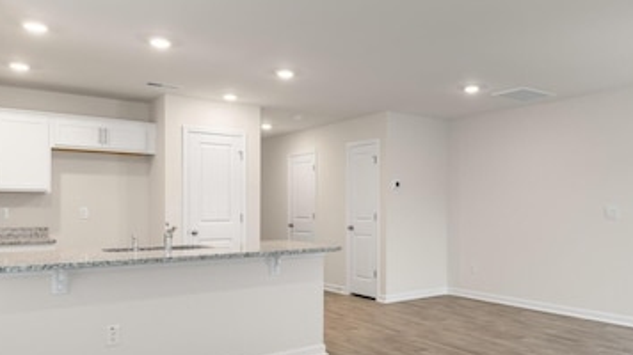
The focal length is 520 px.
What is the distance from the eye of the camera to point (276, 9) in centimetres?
351

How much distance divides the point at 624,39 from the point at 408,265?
156 inches

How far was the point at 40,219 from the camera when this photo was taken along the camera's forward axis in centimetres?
581

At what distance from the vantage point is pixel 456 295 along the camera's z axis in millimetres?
6976

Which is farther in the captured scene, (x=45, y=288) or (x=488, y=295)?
(x=488, y=295)

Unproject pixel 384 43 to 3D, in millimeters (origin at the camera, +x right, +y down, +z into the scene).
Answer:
(544, -1013, 4059)

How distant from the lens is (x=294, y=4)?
3404mm

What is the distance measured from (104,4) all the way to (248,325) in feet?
7.76

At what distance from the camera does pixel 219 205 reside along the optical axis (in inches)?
243

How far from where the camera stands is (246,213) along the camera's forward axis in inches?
250

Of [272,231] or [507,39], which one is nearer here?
[507,39]

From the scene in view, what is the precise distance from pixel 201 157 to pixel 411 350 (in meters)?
3.23

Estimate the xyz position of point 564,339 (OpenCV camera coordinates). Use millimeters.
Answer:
(2337, 1526, 4512)

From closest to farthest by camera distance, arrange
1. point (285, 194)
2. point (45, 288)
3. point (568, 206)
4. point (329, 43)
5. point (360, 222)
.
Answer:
1. point (45, 288)
2. point (329, 43)
3. point (568, 206)
4. point (360, 222)
5. point (285, 194)

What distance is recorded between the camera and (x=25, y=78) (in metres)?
5.47

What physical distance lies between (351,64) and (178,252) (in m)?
2.16

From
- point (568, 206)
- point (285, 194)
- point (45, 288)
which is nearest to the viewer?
point (45, 288)

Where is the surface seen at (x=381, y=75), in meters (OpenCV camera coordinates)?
(0.64, -0.95, 4.98)

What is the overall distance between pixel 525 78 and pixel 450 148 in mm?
2413

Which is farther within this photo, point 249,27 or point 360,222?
point 360,222

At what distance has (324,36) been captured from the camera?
3.96 metres

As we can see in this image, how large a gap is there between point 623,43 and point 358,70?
2.19 metres

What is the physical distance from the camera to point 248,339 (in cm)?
399
